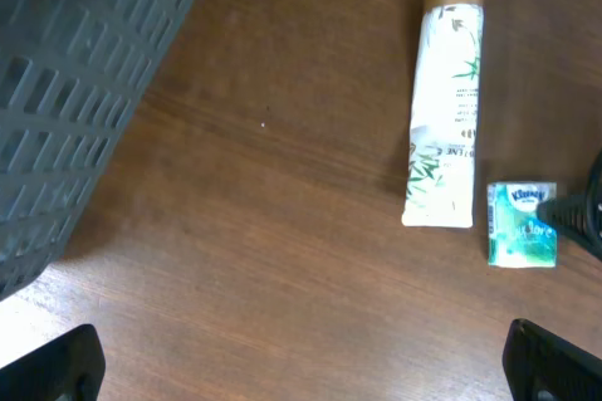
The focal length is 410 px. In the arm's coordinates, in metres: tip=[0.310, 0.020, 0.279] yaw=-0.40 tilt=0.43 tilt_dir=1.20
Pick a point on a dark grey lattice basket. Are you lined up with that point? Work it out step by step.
Dark grey lattice basket: pixel (35, 48)
Where the gripper would land: (310, 229)
Error right in the image ~ -0.136 m
Error up in the image ~ 0.105 m
Image right, in the arm's axes = (cos(yaw), sin(yaw)) = (cos(-0.40), sin(-0.40)) = (0.921, -0.389)
Image up, in the arm's axes = (-sin(yaw), cos(yaw)) = (0.389, 0.921)
Move = error right * image right + error up * image up = -0.136 * (0.921, -0.389) + 0.105 * (0.389, 0.921) = (-0.084, 0.150) m
Goal = tip + move = (0.310, 0.020) + (-0.084, 0.150) = (0.226, 0.170) m
Length of the move = sqrt((-0.084)**2 + 0.150**2) = 0.172 m
Lined up (within 0.02 m)? 0.172 >= 0.02, so no
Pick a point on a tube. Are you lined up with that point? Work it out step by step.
Tube: pixel (440, 182)
Where the gripper would land: (310, 229)
Error right in the image ~ 0.109 m
Error up in the image ~ 0.044 m
Image right, in the arm's axes = (cos(yaw), sin(yaw)) = (cos(-0.40), sin(-0.40)) = (0.921, -0.389)
Image up, in the arm's axes = (-sin(yaw), cos(yaw)) = (0.389, 0.921)
Move = error right * image right + error up * image up = 0.109 * (0.921, -0.389) + 0.044 * (0.389, 0.921) = (0.118, -0.002) m
Goal = tip + move = (0.310, 0.020) + (0.118, -0.002) = (0.428, 0.018) m
Length of the move = sqrt(0.118**2 + (-0.002)**2) = 0.118 m
Lined up (within 0.02 m)? 0.118 >= 0.02, so no
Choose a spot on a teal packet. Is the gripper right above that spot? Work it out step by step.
Teal packet: pixel (522, 236)
Where the gripper would land: (310, 229)
Error right in the image ~ 0.189 m
Error up in the image ~ -0.004 m
Image right, in the arm's axes = (cos(yaw), sin(yaw)) = (cos(-0.40), sin(-0.40)) = (0.921, -0.389)
Image up, in the arm's axes = (-sin(yaw), cos(yaw)) = (0.389, 0.921)
Move = error right * image right + error up * image up = 0.189 * (0.921, -0.389) + (-0.004) * (0.389, 0.921) = (0.173, -0.077) m
Goal = tip + move = (0.310, 0.020) + (0.173, -0.077) = (0.483, -0.057) m
Length of the move = sqrt(0.173**2 + (-0.077)**2) = 0.189 m
Lined up (within 0.02 m)? 0.189 >= 0.02, so no
